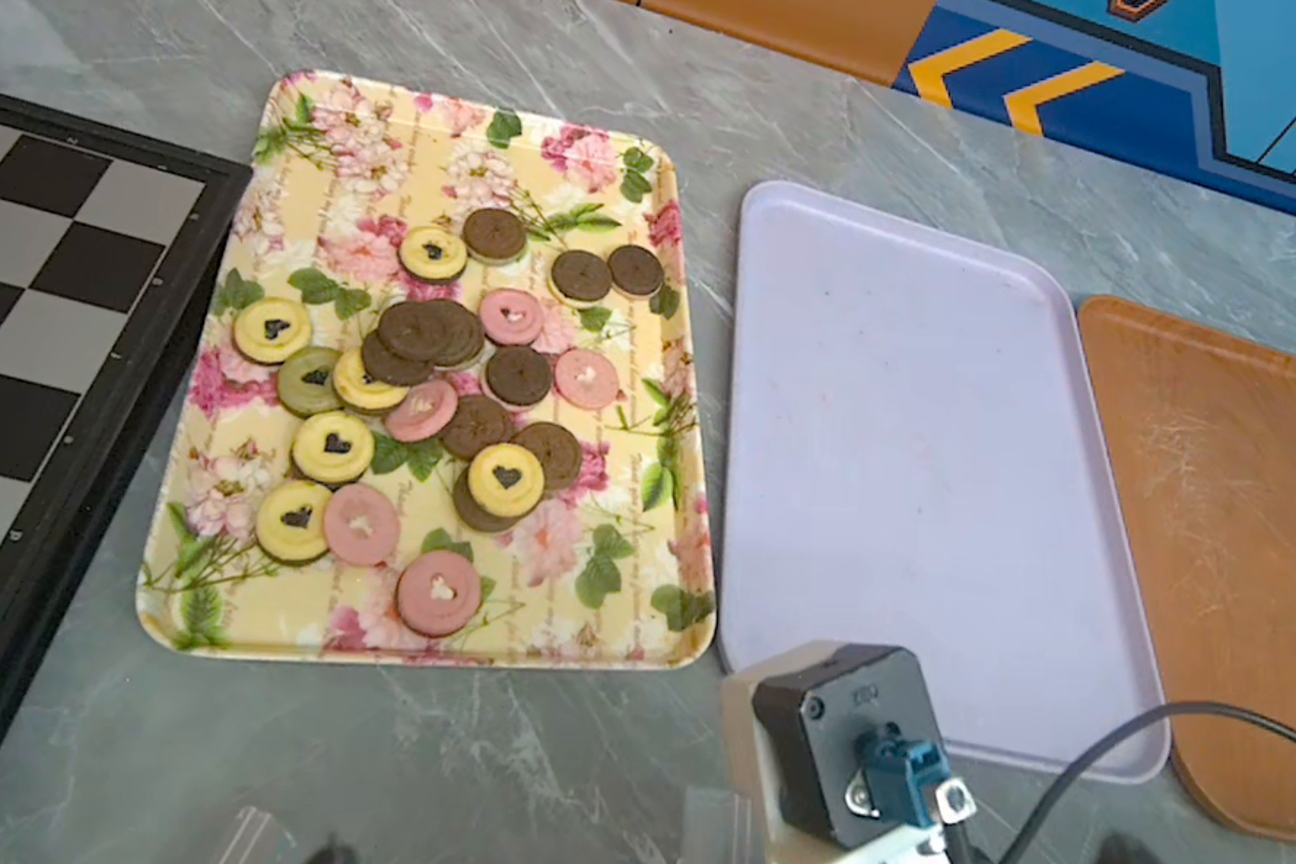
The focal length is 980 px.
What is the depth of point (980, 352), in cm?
57.5
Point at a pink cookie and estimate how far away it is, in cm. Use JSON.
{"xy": [438, 594], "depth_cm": 37.6}
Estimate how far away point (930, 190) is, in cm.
66.0
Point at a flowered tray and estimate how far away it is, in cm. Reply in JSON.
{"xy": [371, 156], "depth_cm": 50.3}
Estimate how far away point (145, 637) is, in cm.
34.4
